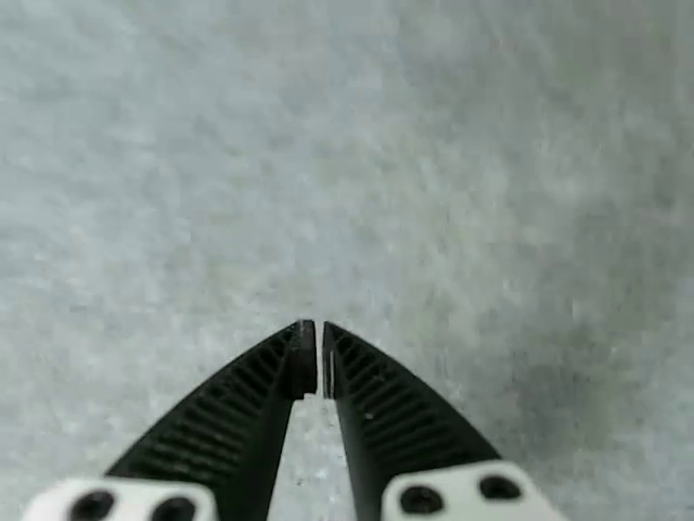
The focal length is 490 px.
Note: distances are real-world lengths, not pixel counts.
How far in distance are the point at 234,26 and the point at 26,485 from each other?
0.272 metres

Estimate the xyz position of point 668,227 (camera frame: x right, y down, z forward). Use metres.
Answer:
(0.150, -0.013, 0.221)

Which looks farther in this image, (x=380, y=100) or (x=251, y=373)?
(x=380, y=100)

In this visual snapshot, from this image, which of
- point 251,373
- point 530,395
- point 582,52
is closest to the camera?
point 251,373

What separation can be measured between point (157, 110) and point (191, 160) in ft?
0.079

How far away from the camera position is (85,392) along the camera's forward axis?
0.257 meters

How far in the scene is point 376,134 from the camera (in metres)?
0.210

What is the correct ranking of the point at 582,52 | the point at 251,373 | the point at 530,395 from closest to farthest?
the point at 251,373 → the point at 582,52 → the point at 530,395

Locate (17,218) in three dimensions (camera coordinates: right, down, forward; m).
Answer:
(-0.145, -0.017, 0.227)

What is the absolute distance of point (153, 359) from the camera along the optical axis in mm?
250

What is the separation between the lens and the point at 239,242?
0.748 feet

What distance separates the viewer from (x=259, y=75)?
20.4 centimetres

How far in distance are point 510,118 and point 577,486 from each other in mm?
202

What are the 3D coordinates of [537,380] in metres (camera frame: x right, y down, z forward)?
(0.102, 0.063, 0.249)

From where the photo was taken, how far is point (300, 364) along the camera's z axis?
12.2 centimetres

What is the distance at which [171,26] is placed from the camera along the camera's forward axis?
19.8 cm

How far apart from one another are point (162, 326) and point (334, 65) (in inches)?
5.78

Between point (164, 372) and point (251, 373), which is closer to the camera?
point (251, 373)

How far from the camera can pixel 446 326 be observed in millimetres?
240

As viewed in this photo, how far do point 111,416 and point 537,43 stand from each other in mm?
269

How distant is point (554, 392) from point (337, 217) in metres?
0.143

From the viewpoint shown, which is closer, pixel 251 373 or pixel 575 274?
pixel 251 373

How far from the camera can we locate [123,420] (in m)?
0.262
